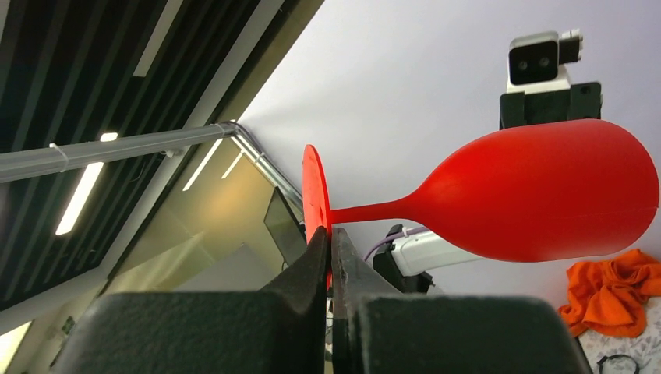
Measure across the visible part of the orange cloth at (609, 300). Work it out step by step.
Actual span ~ 14.6 cm
Edges: (608, 335), (611, 260)
Apparent span = sqrt((611 - 608)**2 + (335 - 260)**2) = 75 px
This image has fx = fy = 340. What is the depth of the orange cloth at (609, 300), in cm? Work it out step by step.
Distance = focal length * actual span / apparent span = 340 * 14.6 / 75 = 66.2 cm
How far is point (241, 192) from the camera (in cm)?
303.0
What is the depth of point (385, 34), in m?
0.758
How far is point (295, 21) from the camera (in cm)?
240.5
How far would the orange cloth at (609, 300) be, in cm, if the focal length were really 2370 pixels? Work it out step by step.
Distance = focal length * actual span / apparent span = 2370 * 14.6 / 75 = 461.4 cm
